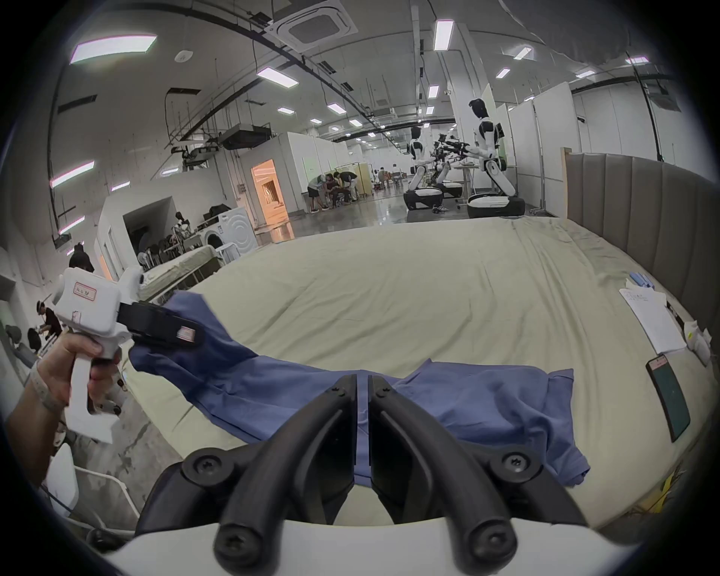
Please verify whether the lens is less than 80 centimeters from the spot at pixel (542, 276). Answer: Yes
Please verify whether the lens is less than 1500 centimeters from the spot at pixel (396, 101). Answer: Yes
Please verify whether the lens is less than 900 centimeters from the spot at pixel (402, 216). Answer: Yes
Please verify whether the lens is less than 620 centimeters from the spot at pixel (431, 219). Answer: Yes
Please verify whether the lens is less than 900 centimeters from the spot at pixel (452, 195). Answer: Yes
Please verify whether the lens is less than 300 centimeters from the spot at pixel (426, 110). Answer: No
